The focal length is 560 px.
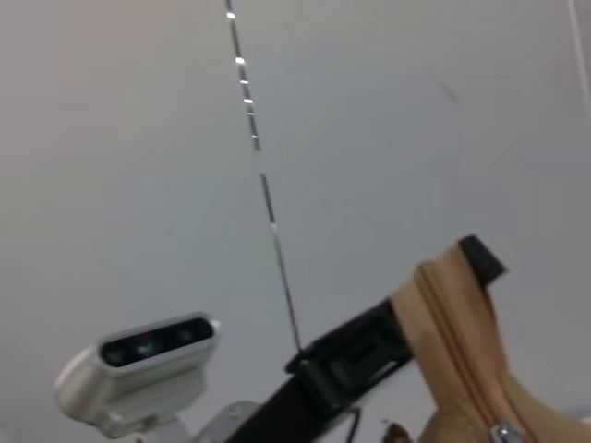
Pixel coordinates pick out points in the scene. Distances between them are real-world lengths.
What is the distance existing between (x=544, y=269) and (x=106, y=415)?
0.54 m

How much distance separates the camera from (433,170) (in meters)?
0.66

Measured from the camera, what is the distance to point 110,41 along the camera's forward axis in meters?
0.63

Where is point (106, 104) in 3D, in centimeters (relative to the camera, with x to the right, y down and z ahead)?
(-22.0, -13.3, 63.5)

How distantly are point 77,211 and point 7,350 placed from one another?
180mm

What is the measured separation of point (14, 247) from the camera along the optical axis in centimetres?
64.3

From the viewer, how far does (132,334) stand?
1.045 feet

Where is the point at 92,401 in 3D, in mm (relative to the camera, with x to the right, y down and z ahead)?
(-112, 96, 304)

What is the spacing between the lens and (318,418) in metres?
0.24

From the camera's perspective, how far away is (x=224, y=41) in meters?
0.64

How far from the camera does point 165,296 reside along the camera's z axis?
0.66 meters

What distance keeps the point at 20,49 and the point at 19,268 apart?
0.807 ft

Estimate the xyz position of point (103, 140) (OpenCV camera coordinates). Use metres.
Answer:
(-0.224, -0.093, 0.638)

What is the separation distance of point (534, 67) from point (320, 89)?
24.8 centimetres

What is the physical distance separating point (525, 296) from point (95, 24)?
58.9 cm

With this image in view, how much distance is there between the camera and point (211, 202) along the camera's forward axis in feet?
2.13

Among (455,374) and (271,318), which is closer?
(455,374)

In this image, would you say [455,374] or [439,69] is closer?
[455,374]

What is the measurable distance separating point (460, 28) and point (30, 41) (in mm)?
484

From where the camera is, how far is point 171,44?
0.63m
